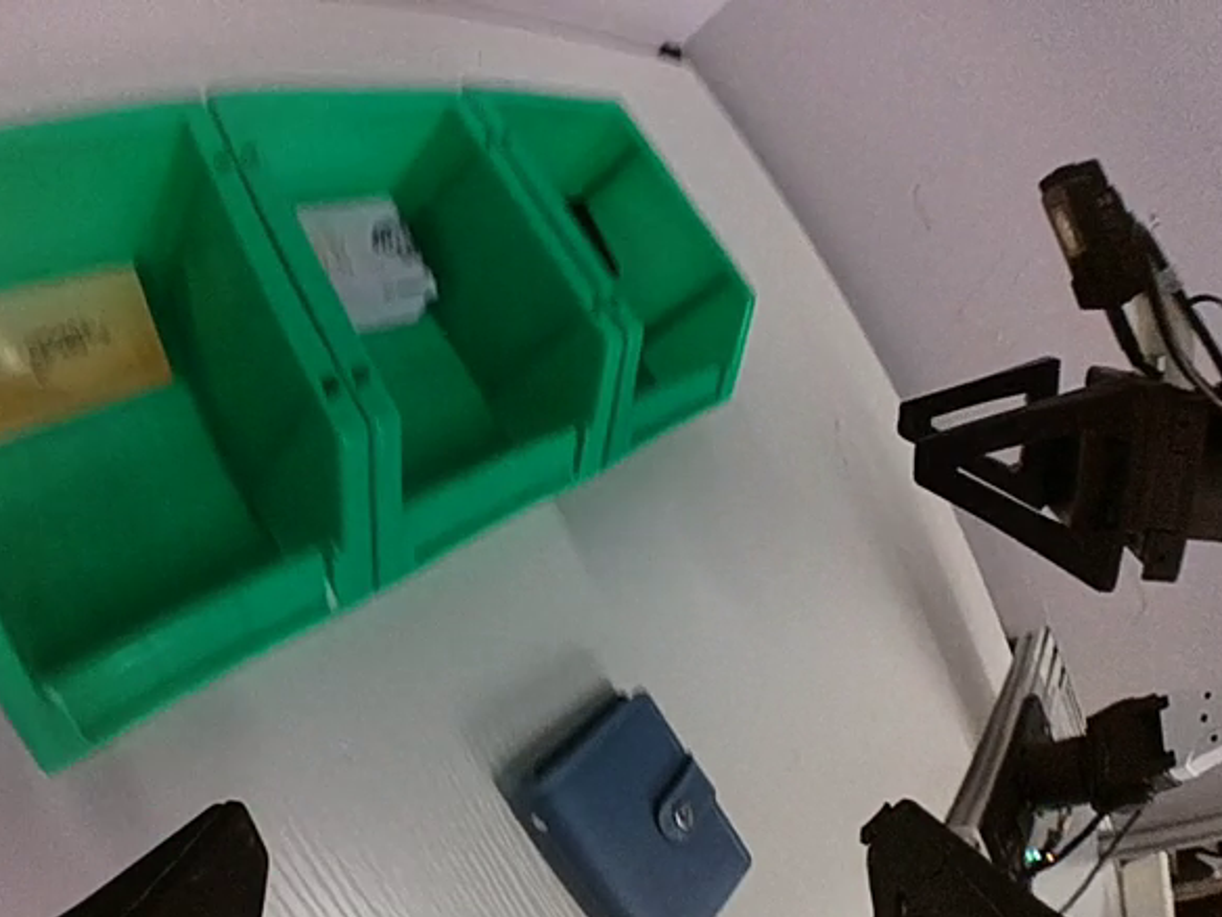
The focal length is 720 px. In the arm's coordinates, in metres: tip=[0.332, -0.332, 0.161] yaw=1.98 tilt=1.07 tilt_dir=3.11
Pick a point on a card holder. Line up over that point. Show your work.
Card holder: pixel (635, 832)
Spot straight below the gripper: (270, 826)
Offset right in the picture ≈ 0.139 m
Offset up in the picture ≈ 0.004 m
Picture right, in the arm's axes = (cos(yaw), sin(yaw)) = (cos(1.98), sin(1.98)) = (-0.398, 0.917)
Picture up, in the arm's axes = (-sin(yaw), cos(yaw)) = (-0.917, -0.398)
Move = offset right · picture right + offset up · picture up = 0.139 · (-0.398, 0.917) + 0.004 · (-0.917, -0.398) = (-0.059, 0.126) m
Target = tip + move = (0.332, -0.332) + (-0.059, 0.126) = (0.273, -0.206) m
Distance to move = √((-0.059)² + 0.126²) = 0.139 m
Lined up to begin with (within 0.02 m)? 0.139 ≥ 0.02, so no
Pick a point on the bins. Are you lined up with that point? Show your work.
Bins: pixel (229, 629)
Spot straight below the gripper: (270, 826)
Offset right in the picture ≈ -0.027 m
Offset up in the picture ≈ 0.056 m
Picture right, in the arm's axes = (cos(yaw), sin(yaw)) = (cos(1.98), sin(1.98)) = (-0.398, 0.917)
Picture up, in the arm's axes = (-sin(yaw), cos(yaw)) = (-0.917, -0.398)
Move = offset right · picture right + offset up · picture up = -0.027 · (-0.398, 0.917) + 0.056 · (-0.917, -0.398) = (-0.041, -0.047) m
Target = tip + move = (0.332, -0.332) + (-0.041, -0.047) = (0.291, -0.379) m
Distance to move = √((-0.041)² + (-0.047)²) = 0.062 m
Lined up (within 0.02 m)? 0.062 ≥ 0.02, so no
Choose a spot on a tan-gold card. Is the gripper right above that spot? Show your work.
Tan-gold card: pixel (49, 352)
Spot straight below the gripper: (270, 826)
Offset right in the picture ≈ -0.110 m
Offset up in the picture ≈ 0.140 m
Picture right, in the arm's axes = (cos(yaw), sin(yaw)) = (cos(1.98), sin(1.98)) = (-0.398, 0.917)
Picture up, in the arm's axes = (-sin(yaw), cos(yaw)) = (-0.917, -0.398)
Move = offset right · picture right + offset up · picture up = -0.110 · (-0.398, 0.917) + 0.140 · (-0.917, -0.398) = (-0.085, -0.157) m
Target = tip + move = (0.332, -0.332) + (-0.085, -0.157) = (0.247, -0.489) m
Distance to move = √((-0.085)² + (-0.157)²) = 0.179 m
Lined up (within 0.02 m)? 0.179 ≥ 0.02, so no
